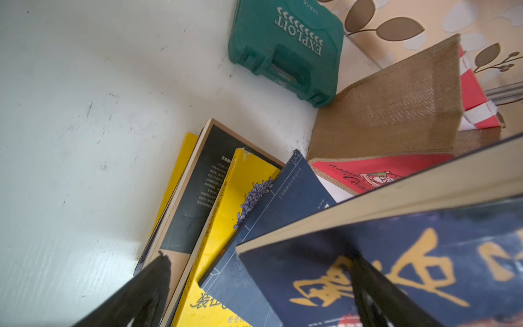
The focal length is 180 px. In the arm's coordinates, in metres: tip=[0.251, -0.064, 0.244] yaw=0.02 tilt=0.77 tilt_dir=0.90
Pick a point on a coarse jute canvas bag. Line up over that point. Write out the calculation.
Coarse jute canvas bag: pixel (395, 98)
Going straight down, the gripper lands at: (239, 250)
Error right in the image ≈ 0.318 m
Error up in the image ≈ 0.179 m
Image right, in the arm's axes = (cos(yaw), sin(yaw)) = (cos(0.02), sin(0.02)) = (1.000, 0.020)
Image up, in the arm's axes = (-sin(yaw), cos(yaw)) = (-0.020, 1.000)
Move = error right * image right + error up * image up = 0.318 * (1.000, 0.020) + 0.179 * (-0.020, 1.000) = (0.314, 0.185) m
Goal = tip + move = (0.251, -0.064) + (0.314, 0.185) = (0.565, 0.121) m
Length of the move = sqrt(0.314^2 + 0.185^2) = 0.364 m
Lined up before moving (within 0.02 m)? 0.364 >= 0.02, so no
